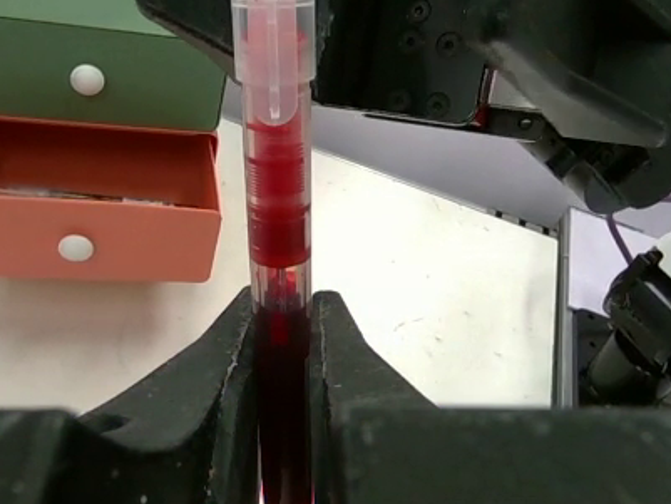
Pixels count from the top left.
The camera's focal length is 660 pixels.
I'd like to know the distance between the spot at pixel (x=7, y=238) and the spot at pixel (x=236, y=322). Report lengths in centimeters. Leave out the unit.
34
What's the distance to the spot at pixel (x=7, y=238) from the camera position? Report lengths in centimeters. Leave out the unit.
41
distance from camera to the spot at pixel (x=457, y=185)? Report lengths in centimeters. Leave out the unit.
83
